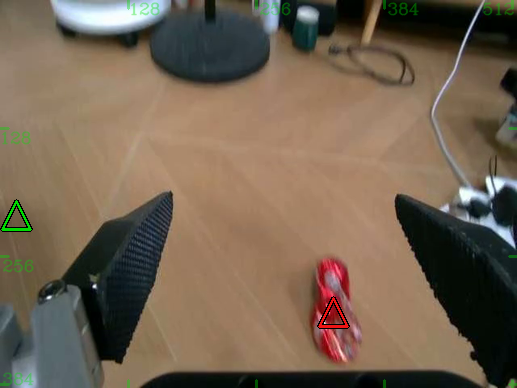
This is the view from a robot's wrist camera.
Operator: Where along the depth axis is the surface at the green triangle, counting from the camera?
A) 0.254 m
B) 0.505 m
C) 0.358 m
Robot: B) 0.505 m
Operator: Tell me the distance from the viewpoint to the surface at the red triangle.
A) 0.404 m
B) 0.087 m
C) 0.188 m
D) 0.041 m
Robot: A) 0.404 m
